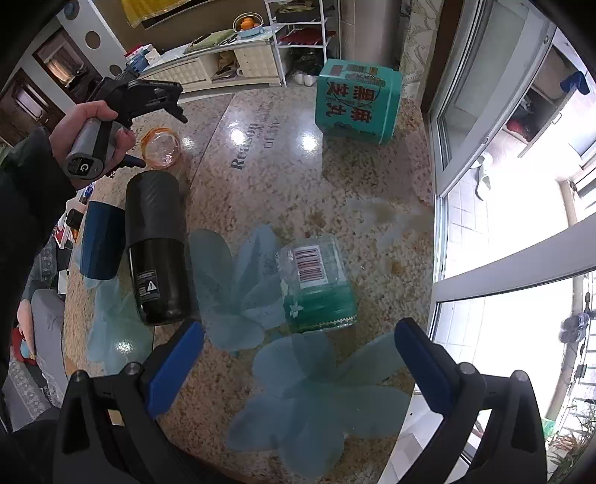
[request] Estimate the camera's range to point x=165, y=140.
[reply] 0.273 meters.
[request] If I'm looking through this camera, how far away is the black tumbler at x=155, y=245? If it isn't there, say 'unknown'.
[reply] 0.203 meters.
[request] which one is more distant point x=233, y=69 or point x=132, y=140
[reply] Point x=233, y=69.
